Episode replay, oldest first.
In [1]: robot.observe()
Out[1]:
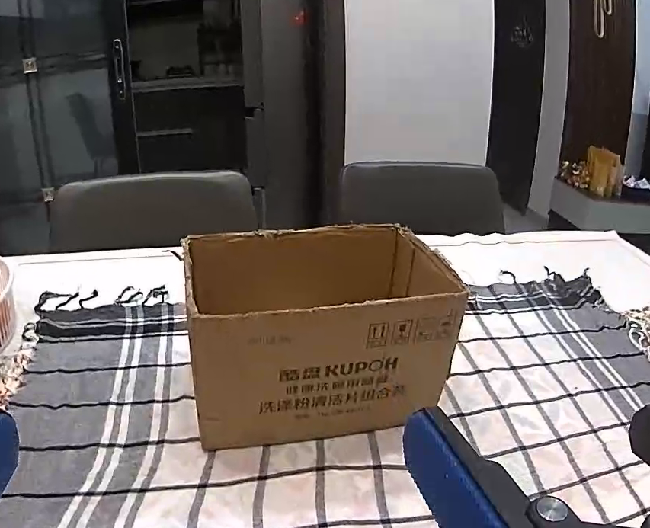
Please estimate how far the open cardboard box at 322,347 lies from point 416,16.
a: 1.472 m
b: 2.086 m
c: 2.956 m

a

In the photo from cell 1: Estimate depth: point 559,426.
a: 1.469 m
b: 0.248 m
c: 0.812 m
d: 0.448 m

d

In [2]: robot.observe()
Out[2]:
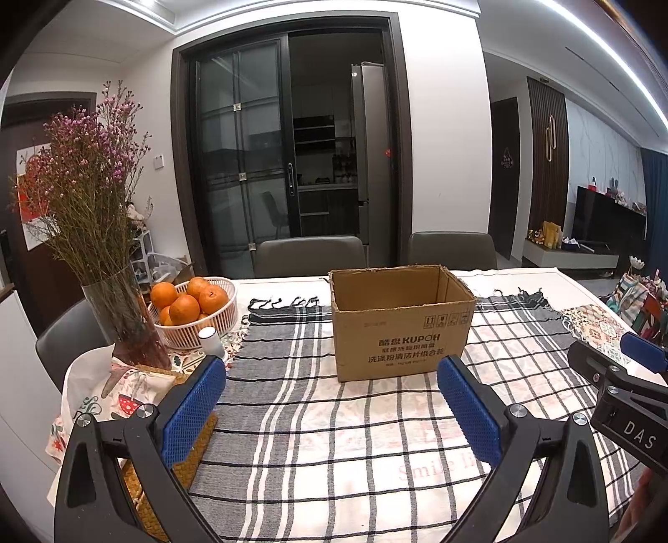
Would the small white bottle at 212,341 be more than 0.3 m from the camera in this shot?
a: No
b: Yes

b

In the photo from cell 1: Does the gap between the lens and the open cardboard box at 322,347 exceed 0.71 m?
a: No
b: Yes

a

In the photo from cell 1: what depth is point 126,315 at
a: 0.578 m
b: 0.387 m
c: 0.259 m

a

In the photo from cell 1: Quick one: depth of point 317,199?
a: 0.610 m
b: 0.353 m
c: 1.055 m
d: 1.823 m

d

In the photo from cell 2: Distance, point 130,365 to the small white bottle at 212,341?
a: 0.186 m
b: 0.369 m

a

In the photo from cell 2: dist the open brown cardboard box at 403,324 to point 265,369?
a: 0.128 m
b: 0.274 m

b

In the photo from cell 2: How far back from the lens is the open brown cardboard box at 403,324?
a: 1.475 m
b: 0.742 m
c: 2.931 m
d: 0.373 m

d

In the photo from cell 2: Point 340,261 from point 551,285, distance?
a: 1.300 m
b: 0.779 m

b

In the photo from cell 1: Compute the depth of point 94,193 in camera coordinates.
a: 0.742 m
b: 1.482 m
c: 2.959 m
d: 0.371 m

a

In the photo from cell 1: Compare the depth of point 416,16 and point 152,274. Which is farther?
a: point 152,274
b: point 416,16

b

